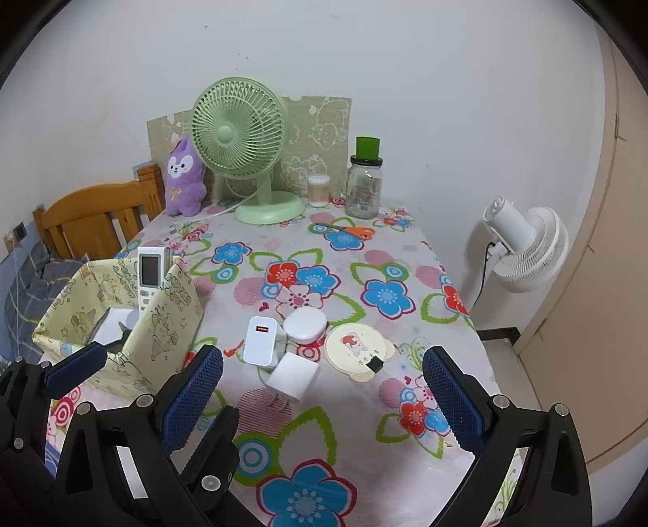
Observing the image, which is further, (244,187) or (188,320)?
(244,187)

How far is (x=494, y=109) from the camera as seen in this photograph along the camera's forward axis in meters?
0.47

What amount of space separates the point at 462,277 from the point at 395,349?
0.73m

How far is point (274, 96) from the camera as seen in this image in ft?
1.13

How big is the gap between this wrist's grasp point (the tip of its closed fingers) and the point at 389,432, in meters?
0.15

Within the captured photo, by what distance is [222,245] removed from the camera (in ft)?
1.53

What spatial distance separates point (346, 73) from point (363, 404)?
0.68m

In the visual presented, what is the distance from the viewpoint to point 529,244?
51.3 cm

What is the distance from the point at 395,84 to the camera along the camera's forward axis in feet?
1.55

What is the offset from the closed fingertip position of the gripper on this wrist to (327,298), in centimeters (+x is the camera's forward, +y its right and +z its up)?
(22.5, 0.7, 0.7)

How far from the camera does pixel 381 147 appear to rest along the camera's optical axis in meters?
0.59

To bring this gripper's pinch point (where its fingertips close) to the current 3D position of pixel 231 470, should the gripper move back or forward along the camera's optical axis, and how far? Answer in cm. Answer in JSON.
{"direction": "back", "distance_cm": 5.5}

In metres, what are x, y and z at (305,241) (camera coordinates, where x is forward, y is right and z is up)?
(0.478, -0.032, 0.070)

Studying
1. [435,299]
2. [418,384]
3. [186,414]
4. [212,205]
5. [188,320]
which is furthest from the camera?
[212,205]

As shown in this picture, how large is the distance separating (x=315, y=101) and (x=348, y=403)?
0.64 metres

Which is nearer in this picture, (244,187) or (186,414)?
(186,414)

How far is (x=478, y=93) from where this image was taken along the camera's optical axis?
0.45 meters

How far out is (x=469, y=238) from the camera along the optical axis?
2.437 feet

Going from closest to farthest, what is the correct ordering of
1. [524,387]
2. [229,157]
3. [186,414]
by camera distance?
[186,414] < [229,157] < [524,387]

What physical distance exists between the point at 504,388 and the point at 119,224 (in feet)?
5.98

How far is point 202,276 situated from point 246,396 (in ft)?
0.77

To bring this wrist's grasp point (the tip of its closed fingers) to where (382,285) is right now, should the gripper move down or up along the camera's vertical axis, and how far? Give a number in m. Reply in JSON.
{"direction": "up", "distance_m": 0.024}

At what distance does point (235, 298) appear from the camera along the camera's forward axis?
0.35 m

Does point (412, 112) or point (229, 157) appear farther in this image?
point (412, 112)

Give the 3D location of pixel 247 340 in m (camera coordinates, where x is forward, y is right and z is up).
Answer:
(0.224, -0.070, -0.059)

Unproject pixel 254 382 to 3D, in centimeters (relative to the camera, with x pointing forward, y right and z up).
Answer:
(24.7, -7.3, -11.4)

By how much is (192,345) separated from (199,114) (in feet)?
1.38
